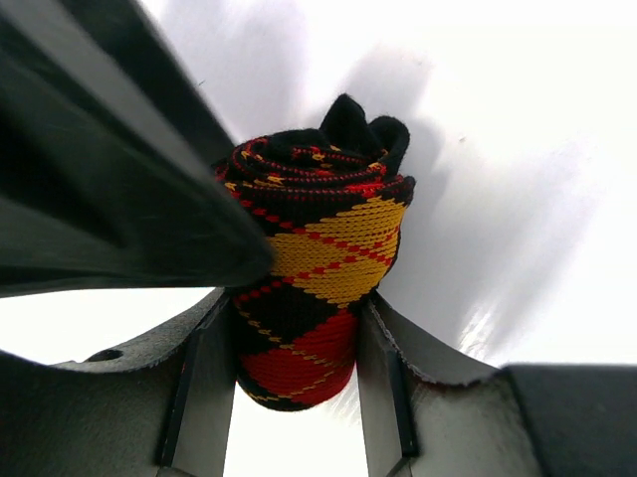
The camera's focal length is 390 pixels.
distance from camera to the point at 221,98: 16.4 cm
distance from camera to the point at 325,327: 11.4 cm
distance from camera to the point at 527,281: 13.7 cm
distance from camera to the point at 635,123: 12.5 cm
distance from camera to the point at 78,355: 19.7 cm
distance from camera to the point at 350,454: 16.0 cm
